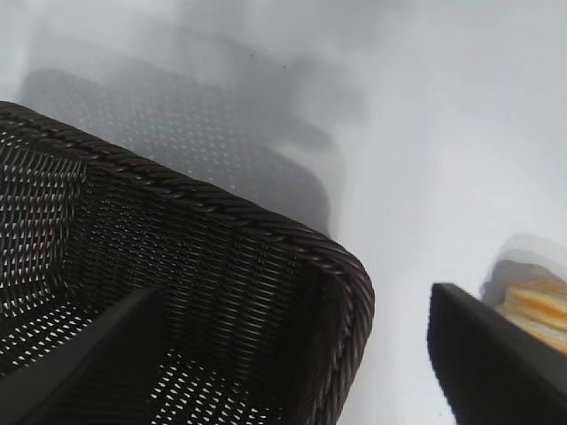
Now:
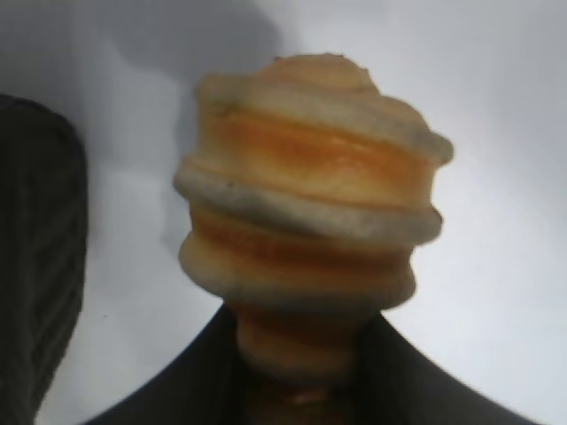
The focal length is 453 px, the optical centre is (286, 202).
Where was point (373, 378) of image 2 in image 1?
on the gripper
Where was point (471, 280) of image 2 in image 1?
out of view
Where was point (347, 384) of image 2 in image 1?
on the gripper
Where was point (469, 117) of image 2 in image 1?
out of view
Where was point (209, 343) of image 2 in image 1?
on the gripper
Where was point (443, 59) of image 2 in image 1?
out of view
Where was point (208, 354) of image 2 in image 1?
on the gripper
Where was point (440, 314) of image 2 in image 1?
out of view
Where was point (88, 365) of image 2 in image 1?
out of view
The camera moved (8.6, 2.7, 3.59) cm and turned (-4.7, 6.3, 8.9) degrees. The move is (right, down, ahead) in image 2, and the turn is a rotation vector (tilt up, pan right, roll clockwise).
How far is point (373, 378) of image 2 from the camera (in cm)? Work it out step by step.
In image 1: it moves with the camera, so can't triangulate
Depth ≈ 7.7 cm
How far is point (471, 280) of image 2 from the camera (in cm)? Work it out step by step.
In image 1: out of view, so can't triangulate
Depth ≈ 21.8 cm
